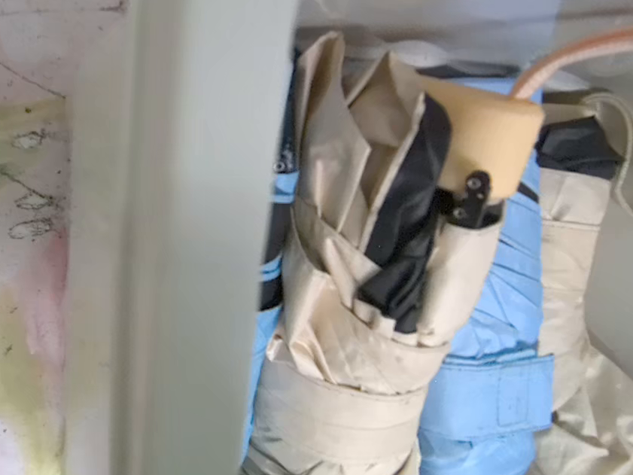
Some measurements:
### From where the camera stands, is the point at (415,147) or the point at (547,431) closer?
point at (415,147)

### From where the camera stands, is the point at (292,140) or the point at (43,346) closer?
point at (292,140)

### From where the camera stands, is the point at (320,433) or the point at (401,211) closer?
point at (401,211)

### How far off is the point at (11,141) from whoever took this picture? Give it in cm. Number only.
15.6

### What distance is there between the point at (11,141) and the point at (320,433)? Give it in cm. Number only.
14.3

